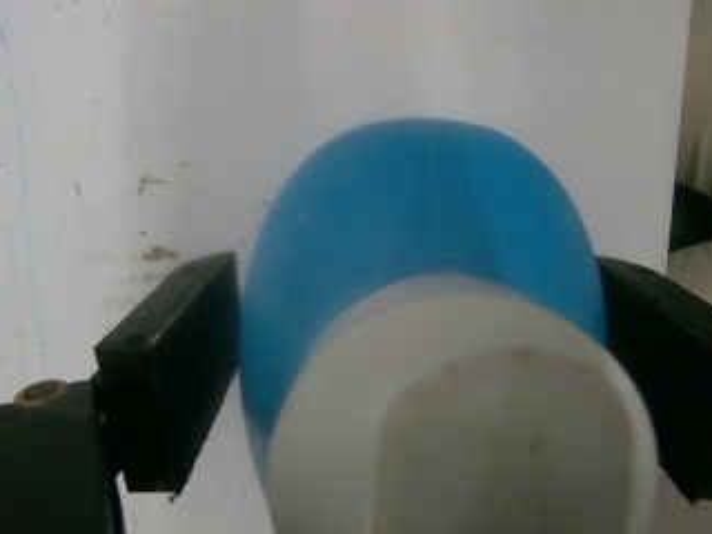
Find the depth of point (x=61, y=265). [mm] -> 228 millimeters
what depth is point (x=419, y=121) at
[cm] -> 21.0 centimeters
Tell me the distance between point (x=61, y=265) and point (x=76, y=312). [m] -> 0.023 meters
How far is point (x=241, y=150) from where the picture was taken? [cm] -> 21.8 centimeters
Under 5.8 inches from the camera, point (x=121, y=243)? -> No
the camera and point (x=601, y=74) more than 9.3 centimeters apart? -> Yes
